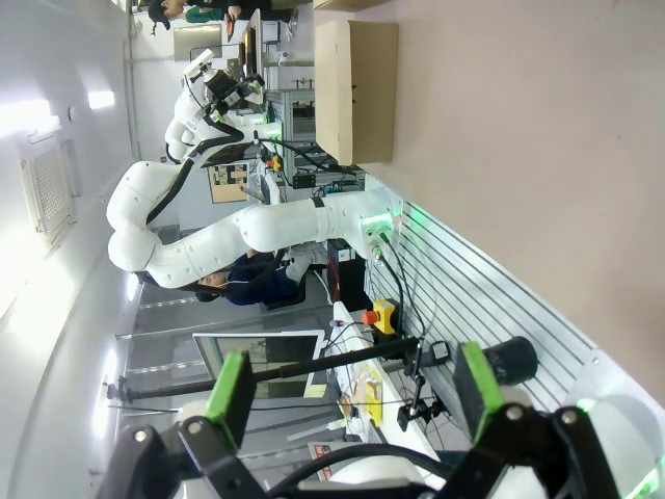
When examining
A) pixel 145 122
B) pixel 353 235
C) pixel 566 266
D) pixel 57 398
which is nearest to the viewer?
pixel 566 266

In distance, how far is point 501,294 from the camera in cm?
59.7

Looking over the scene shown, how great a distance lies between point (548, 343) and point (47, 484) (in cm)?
245.5

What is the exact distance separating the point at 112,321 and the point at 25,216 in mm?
1453

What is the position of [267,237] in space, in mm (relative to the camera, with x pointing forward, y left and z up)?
(872, 153, 45)

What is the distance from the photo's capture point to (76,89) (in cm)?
273.4

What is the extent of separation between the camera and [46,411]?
1675 millimetres

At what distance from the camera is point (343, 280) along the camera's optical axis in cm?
241.5

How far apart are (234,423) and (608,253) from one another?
31.0cm

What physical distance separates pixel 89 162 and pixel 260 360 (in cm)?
314.8

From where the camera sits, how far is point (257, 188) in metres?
3.309

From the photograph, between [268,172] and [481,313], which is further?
[268,172]

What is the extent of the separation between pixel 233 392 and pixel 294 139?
242.6cm

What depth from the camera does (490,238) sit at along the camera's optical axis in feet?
1.366

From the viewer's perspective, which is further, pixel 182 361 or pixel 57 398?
pixel 182 361

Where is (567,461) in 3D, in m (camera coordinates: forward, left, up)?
(0.075, -0.062, -0.054)

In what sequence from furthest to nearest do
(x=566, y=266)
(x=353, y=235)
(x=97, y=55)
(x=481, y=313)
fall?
(x=97, y=55) → (x=353, y=235) → (x=481, y=313) → (x=566, y=266)

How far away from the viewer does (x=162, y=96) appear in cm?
478.1

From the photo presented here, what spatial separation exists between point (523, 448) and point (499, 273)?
0.561 m

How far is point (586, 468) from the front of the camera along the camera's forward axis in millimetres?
68

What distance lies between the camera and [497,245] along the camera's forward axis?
406 mm

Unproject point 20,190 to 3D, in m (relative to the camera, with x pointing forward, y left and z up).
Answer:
(1.797, 2.018, 0.426)

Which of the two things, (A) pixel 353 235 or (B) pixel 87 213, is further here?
(B) pixel 87 213
